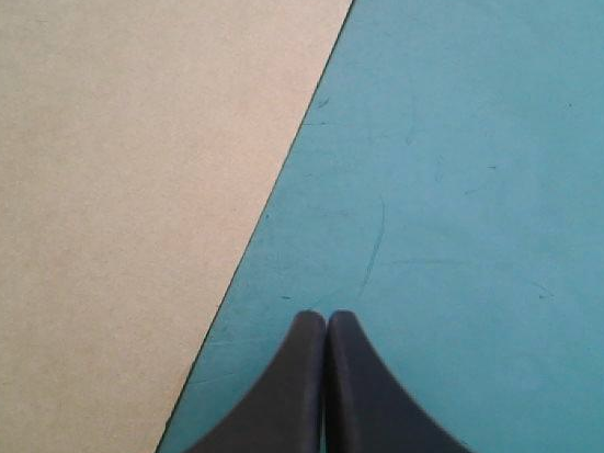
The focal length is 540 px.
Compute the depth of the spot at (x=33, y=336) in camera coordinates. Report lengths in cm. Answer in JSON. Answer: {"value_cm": 23.9}
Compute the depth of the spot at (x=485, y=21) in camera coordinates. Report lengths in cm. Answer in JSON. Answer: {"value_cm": 27.6}
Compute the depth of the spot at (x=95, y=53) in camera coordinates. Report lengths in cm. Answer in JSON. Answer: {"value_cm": 26.9}
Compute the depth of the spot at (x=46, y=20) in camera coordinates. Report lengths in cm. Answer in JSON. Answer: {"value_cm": 27.2}
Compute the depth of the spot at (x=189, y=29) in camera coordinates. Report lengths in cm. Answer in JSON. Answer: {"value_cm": 27.2}
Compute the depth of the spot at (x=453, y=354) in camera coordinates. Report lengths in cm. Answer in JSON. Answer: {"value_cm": 23.9}
